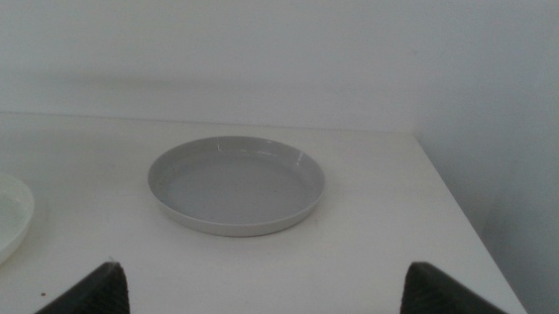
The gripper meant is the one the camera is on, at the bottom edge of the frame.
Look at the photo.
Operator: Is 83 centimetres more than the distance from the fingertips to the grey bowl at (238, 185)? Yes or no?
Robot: yes
